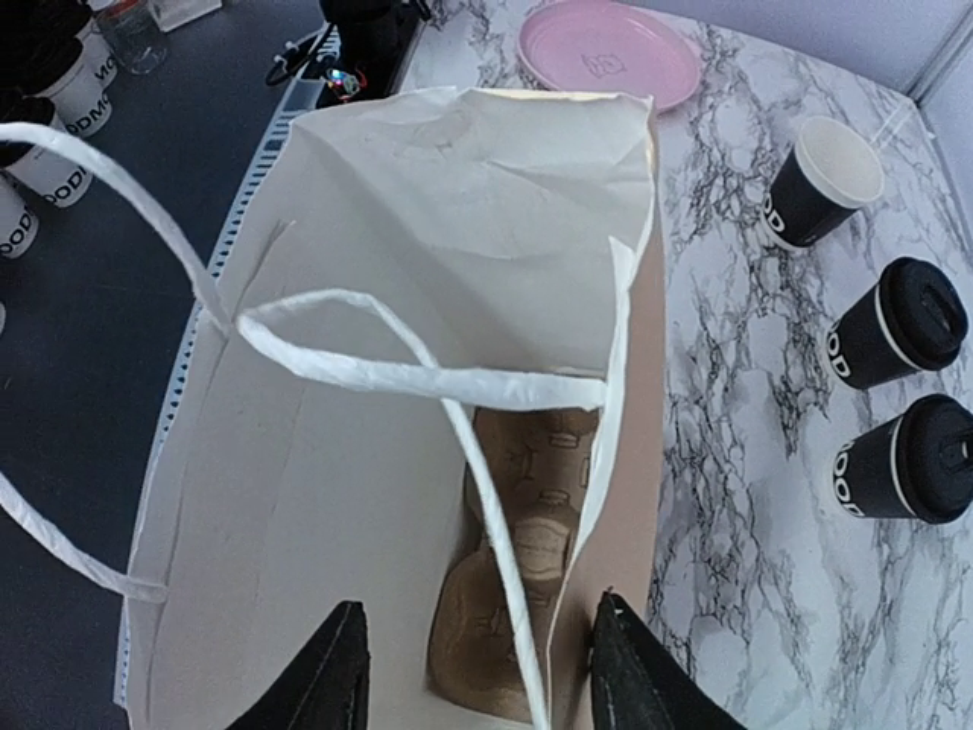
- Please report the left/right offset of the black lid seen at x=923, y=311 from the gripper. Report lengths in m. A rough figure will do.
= right: 0.32
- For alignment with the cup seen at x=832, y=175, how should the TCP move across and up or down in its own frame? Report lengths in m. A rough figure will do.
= right: 0.29, up: 0.07
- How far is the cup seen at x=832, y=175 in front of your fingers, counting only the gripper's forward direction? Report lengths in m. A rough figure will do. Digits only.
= 0.31
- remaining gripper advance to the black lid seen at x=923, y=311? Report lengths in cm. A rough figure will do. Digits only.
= 20
